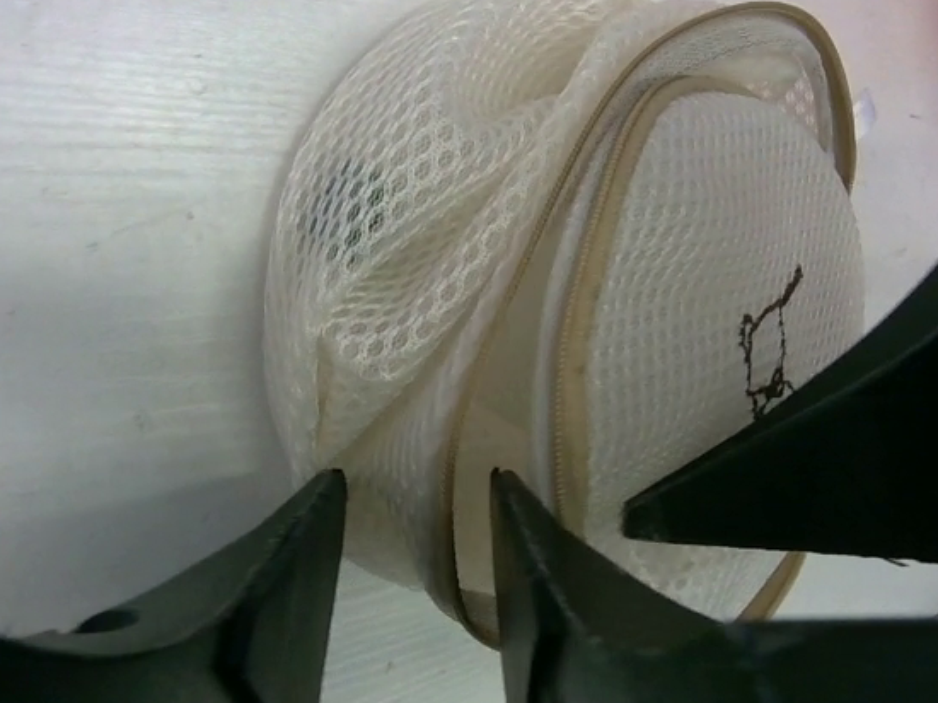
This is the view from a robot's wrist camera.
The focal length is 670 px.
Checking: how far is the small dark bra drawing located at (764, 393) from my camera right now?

Around 0.177 meters.

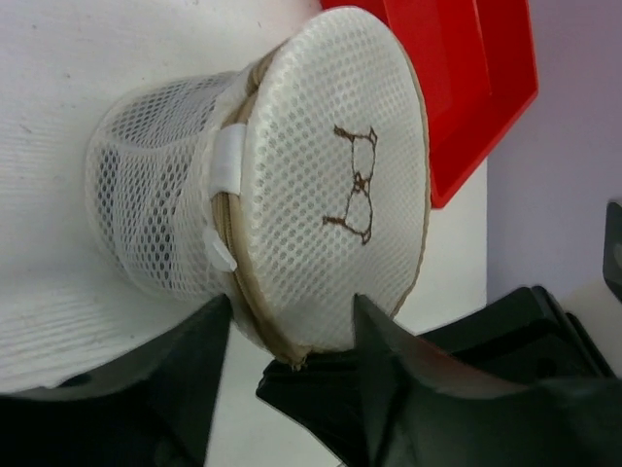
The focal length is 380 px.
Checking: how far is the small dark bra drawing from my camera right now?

Around 0.169 meters.

